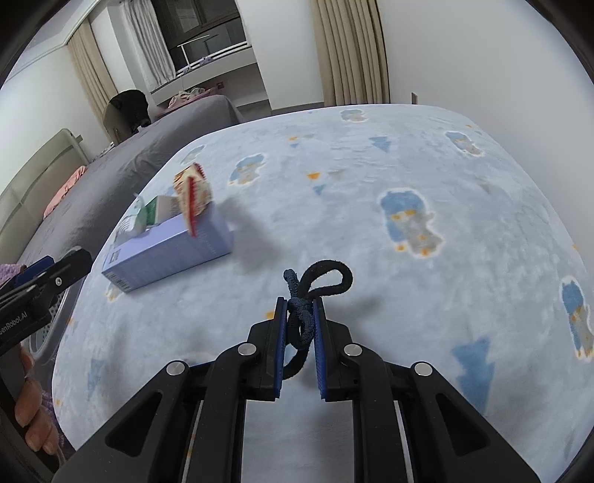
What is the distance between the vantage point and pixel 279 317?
0.332 ft

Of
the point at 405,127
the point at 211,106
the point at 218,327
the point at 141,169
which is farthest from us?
the point at 211,106

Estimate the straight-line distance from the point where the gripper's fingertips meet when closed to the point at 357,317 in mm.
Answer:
44

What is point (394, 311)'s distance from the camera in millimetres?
143

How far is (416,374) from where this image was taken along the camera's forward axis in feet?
0.206

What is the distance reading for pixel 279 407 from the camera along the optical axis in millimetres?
119

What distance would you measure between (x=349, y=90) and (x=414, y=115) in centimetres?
151.8

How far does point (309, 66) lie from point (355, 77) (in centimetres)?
40.8

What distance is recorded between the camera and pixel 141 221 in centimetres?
19.4

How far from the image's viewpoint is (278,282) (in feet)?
0.588

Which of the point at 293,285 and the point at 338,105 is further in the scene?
the point at 338,105

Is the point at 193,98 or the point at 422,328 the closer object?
the point at 422,328

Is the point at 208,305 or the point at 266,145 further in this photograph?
the point at 266,145

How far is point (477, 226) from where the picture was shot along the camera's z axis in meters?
0.166

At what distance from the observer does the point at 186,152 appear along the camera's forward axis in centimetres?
45.5

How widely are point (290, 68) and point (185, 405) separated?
84.04 inches

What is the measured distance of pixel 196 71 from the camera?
5.354 ft

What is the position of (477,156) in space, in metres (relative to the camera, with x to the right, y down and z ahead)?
(0.259, -0.139, 0.231)

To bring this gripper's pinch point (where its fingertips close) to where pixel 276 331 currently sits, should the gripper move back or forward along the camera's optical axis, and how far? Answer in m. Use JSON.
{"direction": "back", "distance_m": 0.038}

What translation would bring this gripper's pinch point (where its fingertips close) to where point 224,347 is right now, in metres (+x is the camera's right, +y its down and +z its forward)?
(-0.055, 0.033, 0.024)

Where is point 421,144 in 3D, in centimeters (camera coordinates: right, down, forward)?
(18.0, -15.9, 27.0)

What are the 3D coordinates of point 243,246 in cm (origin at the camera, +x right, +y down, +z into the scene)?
(-5.2, -0.6, 21.2)

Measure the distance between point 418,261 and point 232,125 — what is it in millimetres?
1245

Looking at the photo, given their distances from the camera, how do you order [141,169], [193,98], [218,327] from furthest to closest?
1. [193,98]
2. [141,169]
3. [218,327]

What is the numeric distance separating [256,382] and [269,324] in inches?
1.25

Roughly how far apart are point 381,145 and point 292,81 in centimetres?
185.5

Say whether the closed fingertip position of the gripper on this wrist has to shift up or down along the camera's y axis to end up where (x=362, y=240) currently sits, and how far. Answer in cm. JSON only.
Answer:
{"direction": "up", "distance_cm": 4.7}
